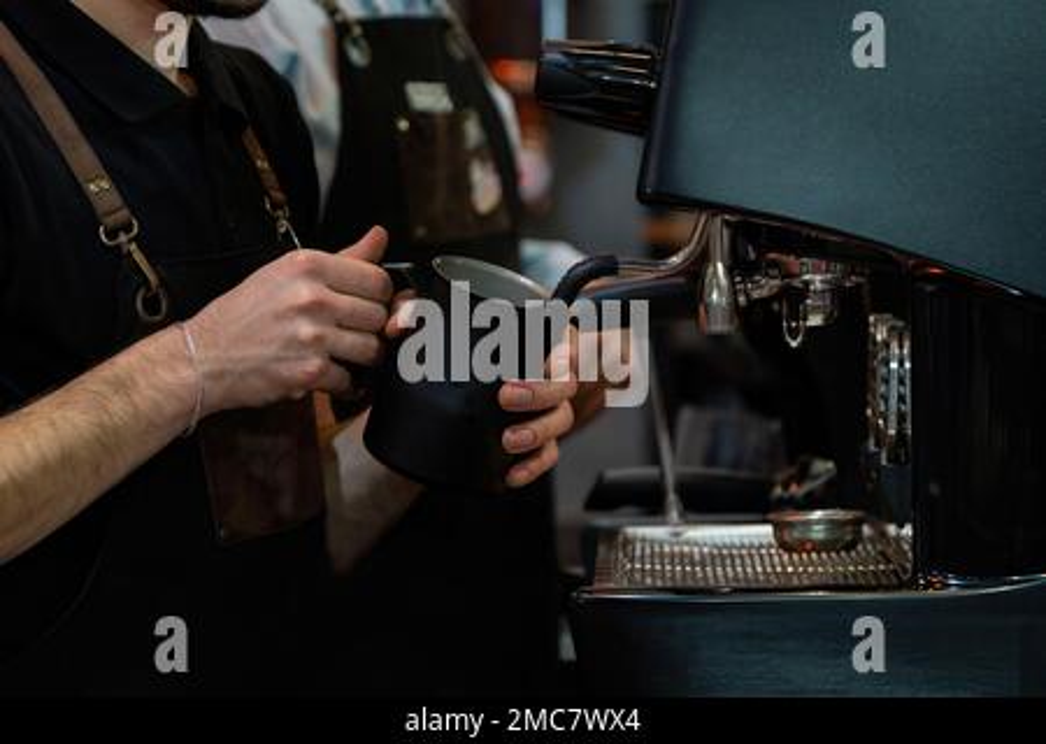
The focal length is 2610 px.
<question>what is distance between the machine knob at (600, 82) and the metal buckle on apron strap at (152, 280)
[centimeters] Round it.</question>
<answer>approx. 39 cm</answer>
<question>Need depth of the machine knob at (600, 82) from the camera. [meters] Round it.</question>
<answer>approx. 1.79 m</answer>
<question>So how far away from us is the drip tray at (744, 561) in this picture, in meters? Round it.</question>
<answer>approx. 1.93 m</answer>
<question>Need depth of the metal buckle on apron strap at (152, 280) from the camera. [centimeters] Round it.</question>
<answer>approx. 195 cm</answer>
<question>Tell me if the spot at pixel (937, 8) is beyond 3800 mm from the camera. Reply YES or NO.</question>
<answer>NO</answer>
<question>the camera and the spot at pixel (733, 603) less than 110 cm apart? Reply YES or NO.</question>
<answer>NO</answer>
